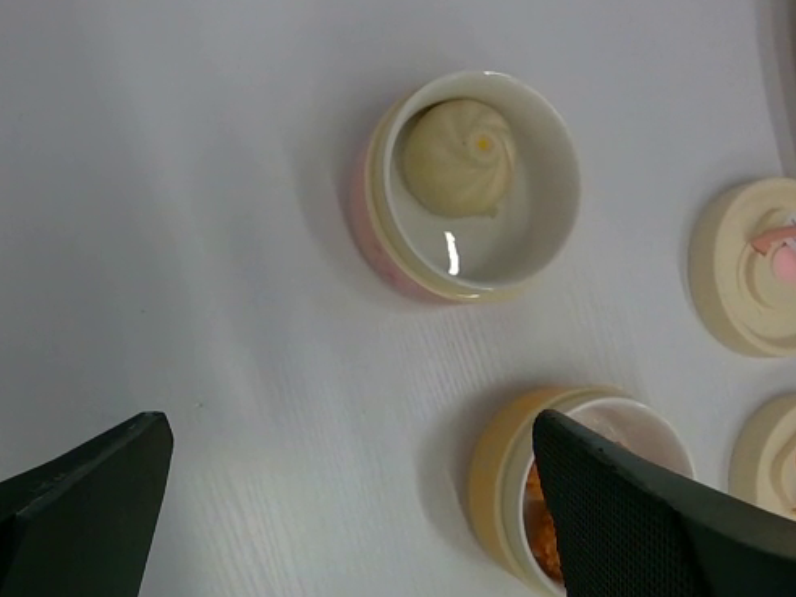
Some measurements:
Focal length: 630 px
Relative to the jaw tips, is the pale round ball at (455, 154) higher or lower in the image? higher
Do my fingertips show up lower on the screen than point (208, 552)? no
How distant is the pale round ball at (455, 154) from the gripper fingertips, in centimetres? 20.2
